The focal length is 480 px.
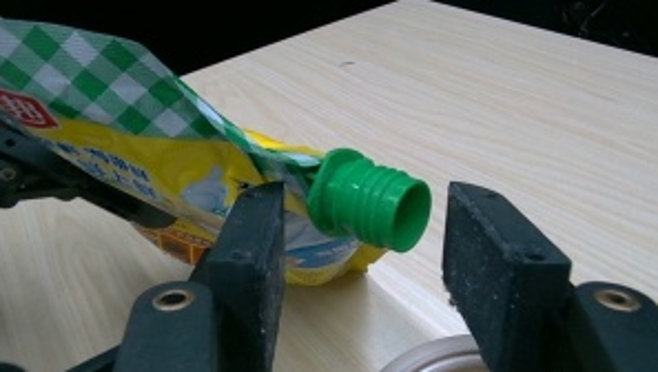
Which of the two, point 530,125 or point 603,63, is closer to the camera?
point 530,125

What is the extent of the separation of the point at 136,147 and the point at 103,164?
2.3 cm

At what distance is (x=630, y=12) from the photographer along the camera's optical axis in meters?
1.714

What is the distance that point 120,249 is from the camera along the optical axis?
0.306m

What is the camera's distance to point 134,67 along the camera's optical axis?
126 mm

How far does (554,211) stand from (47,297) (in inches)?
12.38

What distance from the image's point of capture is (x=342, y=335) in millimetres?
245

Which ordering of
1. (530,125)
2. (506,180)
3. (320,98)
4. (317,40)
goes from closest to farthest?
(506,180), (530,125), (320,98), (317,40)

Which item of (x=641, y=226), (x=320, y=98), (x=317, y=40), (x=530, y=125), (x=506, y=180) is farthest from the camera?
(x=317, y=40)

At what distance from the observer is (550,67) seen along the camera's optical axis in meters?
0.476

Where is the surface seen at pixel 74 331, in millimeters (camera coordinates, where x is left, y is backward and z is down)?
(138, -257, 79)

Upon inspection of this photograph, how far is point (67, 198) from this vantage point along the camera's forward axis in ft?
0.648

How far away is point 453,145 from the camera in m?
0.376

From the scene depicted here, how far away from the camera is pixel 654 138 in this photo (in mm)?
367

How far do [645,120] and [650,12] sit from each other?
5.278 feet

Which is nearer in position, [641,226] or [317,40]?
[641,226]

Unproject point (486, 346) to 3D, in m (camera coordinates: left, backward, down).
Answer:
(-0.028, -0.084, 0.028)

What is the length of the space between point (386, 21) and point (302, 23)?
0.910m

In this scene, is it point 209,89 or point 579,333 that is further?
point 209,89

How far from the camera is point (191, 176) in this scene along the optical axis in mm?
150

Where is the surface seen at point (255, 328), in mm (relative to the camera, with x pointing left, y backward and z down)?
(11, -74, 22)

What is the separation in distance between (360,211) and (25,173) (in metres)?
0.140

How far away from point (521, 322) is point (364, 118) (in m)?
0.350
